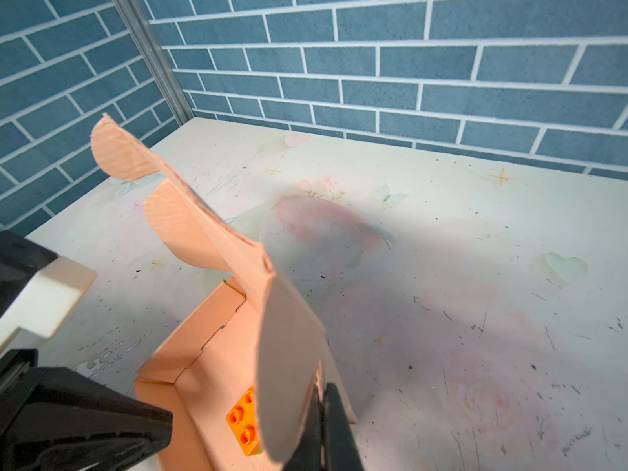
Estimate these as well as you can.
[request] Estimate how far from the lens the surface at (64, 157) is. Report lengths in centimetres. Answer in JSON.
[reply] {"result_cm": 52.3}
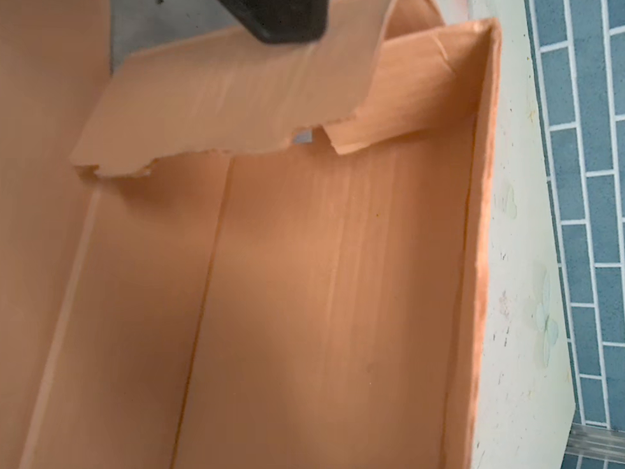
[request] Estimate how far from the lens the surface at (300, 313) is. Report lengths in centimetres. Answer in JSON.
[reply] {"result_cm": 14.2}
